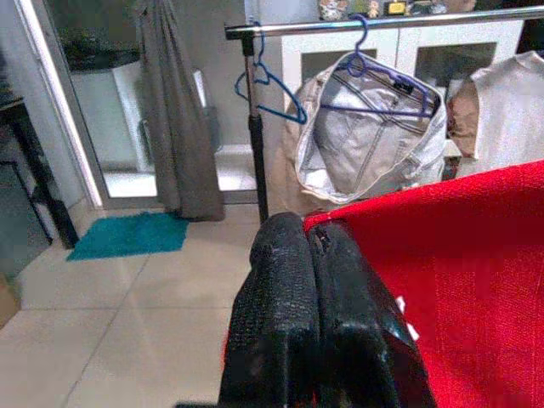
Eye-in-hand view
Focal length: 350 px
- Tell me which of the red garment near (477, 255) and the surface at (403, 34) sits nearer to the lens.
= red garment near (477, 255)
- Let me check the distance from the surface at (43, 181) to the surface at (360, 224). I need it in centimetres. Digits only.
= 146.9
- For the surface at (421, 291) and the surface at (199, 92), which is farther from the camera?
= surface at (199, 92)
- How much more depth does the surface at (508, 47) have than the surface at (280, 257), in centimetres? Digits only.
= 90.3
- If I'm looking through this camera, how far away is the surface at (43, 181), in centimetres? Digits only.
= 126.9
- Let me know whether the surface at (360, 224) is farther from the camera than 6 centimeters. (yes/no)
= yes
